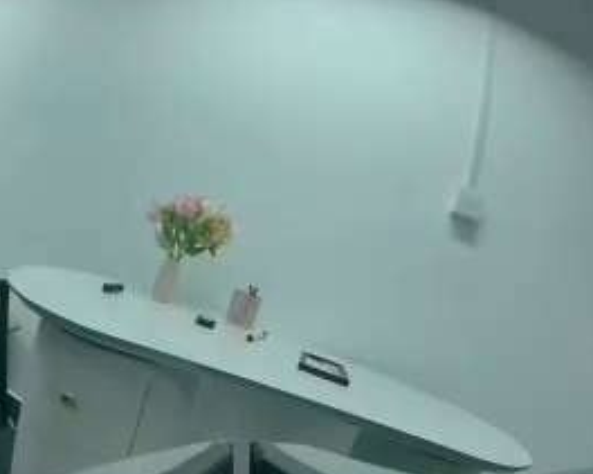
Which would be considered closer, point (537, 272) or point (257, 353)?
point (257, 353)

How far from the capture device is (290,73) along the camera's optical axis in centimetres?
121.9

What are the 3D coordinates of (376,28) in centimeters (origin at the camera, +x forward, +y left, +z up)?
(124.7, -32.5, 81.3)

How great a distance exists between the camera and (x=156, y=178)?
1169 millimetres

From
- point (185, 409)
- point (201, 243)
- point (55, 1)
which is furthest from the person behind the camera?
point (55, 1)

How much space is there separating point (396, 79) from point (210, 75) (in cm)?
69.0

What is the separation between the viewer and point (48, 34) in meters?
1.337

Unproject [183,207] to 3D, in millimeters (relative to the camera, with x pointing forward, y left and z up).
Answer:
(884, 304, 83)

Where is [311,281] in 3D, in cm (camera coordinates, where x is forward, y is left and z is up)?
(109.1, -4.9, -14.4)

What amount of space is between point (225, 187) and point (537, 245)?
1103 mm

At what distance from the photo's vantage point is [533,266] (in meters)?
1.084

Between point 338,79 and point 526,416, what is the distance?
1.358 m

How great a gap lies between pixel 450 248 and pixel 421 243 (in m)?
0.101

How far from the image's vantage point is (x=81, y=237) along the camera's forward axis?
3.756ft

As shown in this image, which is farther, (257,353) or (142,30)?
(142,30)

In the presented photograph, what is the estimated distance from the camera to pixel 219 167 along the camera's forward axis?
1.166 m

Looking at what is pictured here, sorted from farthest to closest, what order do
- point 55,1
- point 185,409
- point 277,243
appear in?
point 55,1, point 277,243, point 185,409

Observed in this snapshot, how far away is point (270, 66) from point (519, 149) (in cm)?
95.4

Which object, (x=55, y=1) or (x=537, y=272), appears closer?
(x=537, y=272)

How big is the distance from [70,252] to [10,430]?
819 millimetres

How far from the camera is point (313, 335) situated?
1.061 metres

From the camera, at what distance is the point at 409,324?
3.481 ft

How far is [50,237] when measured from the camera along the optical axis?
3.780 feet
